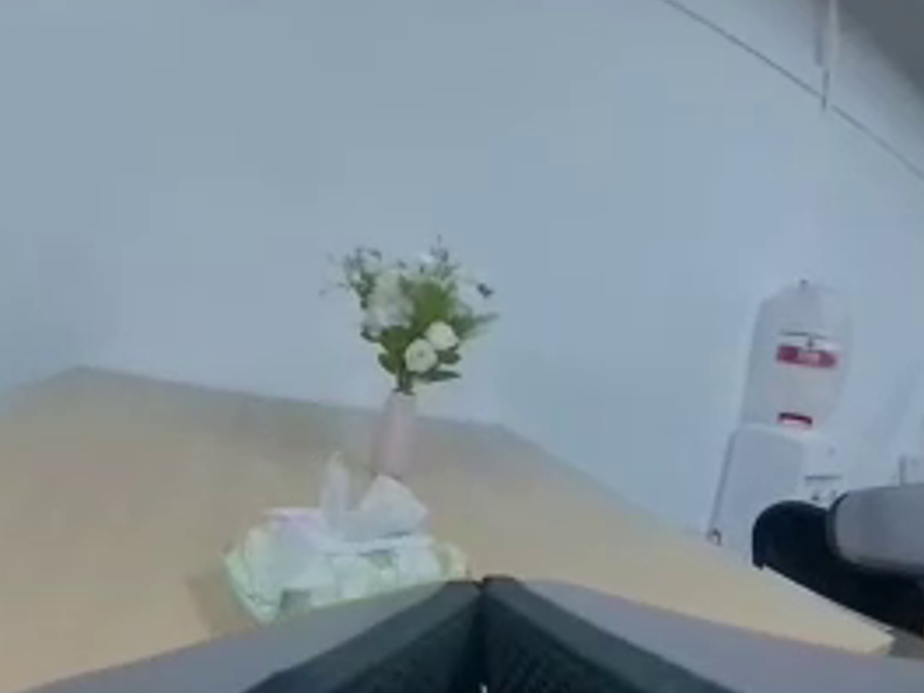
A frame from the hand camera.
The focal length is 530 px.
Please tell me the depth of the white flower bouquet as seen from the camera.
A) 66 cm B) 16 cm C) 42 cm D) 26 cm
A

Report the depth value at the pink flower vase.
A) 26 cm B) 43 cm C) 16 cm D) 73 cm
D

